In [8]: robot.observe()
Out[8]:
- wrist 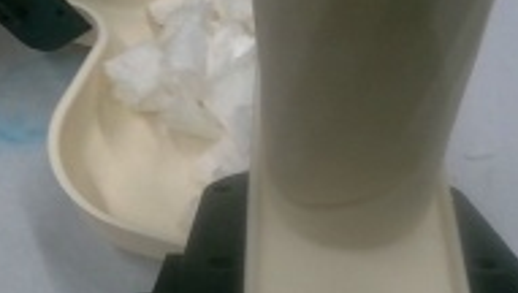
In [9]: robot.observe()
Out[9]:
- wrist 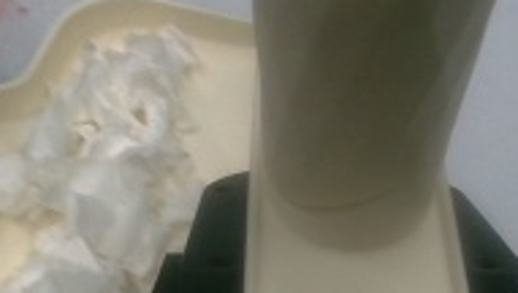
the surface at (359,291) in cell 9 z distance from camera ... 0.077m
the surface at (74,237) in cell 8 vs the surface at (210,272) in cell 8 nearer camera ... The surface at (210,272) in cell 8
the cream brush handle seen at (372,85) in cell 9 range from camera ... 0.070m
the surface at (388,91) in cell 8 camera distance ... 0.071m
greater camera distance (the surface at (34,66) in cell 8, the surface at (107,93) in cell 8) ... The surface at (34,66) in cell 8
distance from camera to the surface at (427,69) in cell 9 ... 0.069m
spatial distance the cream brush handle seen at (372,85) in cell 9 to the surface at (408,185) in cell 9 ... 0.022m
